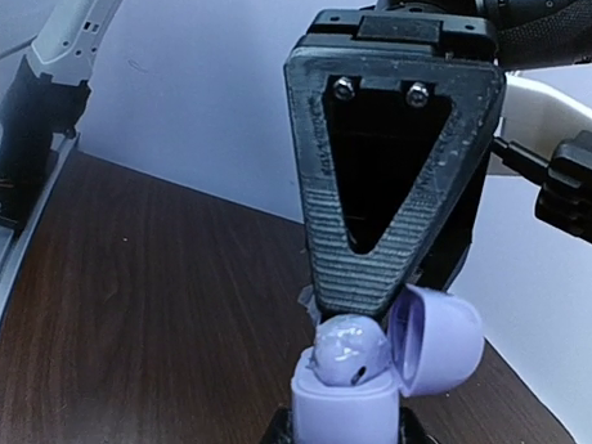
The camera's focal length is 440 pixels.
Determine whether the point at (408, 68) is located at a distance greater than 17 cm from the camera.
no
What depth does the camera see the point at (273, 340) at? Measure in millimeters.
approximately 453 mm
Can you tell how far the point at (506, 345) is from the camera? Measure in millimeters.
approximately 684 mm
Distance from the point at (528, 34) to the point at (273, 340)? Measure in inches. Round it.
approximately 15 in
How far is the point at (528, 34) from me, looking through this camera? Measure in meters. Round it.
approximately 0.17 m
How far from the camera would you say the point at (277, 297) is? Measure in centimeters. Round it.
approximately 53 cm
